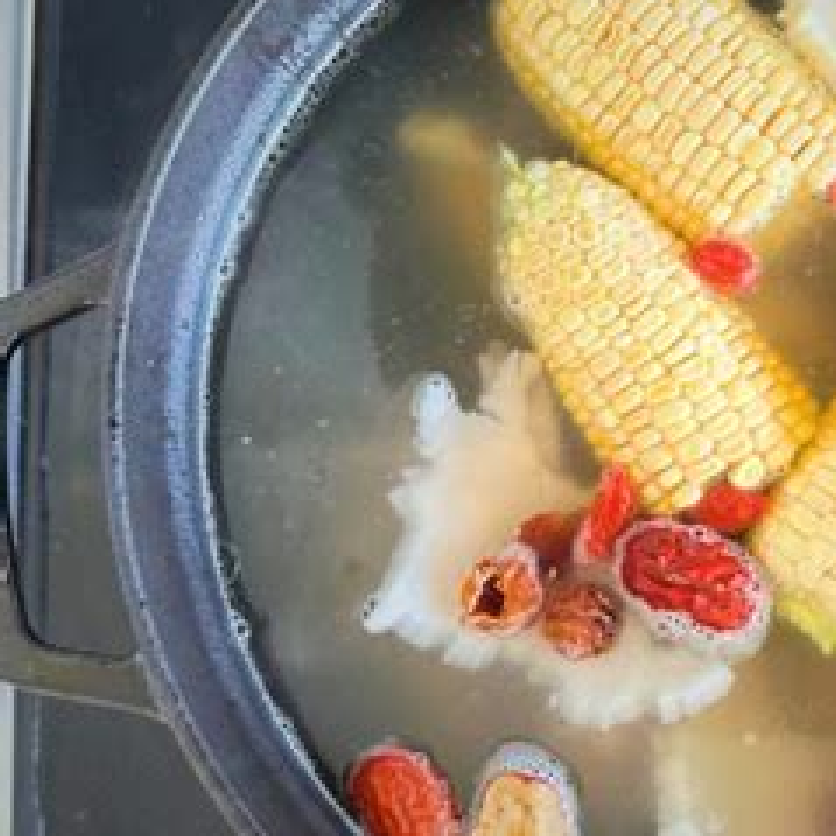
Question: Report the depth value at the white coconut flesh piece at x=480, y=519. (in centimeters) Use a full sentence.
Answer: The white coconut flesh piece at x=480, y=519 appears at a camera distance of 64.2 centimeters.

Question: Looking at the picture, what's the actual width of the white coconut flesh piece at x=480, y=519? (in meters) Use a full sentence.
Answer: The width across the white coconut flesh piece at x=480, y=519 works out to 0.053 meters.

